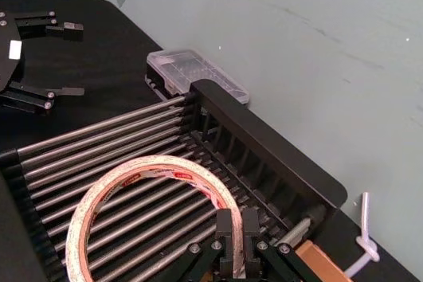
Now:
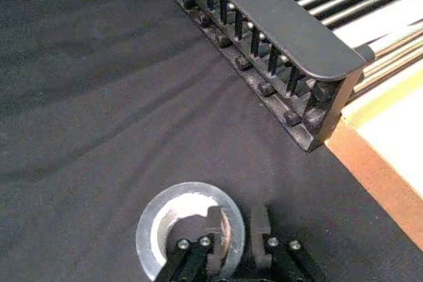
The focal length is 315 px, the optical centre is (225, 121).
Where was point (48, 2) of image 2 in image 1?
out of view
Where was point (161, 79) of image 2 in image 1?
out of view
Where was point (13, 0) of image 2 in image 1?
out of view
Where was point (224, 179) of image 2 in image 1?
out of view
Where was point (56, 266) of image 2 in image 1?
out of view
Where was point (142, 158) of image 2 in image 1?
out of view
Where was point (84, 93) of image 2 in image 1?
out of view
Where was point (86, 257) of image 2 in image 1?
out of view
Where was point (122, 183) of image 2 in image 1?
out of view
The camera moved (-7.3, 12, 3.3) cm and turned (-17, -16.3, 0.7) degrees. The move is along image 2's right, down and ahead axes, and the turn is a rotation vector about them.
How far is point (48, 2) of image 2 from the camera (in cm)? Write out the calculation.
Match in image 1: out of view, so can't triangulate
Depth ≈ 32.5 cm
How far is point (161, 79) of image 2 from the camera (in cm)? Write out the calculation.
Match in image 1: out of view, so can't triangulate
Depth ≈ 26.4 cm
